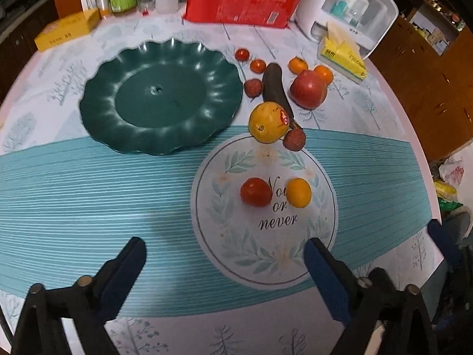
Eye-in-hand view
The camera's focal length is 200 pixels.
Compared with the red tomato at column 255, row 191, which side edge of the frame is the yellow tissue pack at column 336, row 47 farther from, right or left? left
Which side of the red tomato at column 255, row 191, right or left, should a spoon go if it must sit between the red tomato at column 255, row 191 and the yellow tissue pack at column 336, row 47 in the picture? right
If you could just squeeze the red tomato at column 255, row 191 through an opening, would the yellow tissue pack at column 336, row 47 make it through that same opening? no
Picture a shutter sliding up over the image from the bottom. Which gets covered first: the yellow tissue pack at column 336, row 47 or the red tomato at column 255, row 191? the red tomato
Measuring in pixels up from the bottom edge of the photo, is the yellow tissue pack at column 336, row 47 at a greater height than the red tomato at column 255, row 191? yes
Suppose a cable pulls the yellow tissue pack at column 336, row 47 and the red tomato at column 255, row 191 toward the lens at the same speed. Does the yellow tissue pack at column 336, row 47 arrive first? no
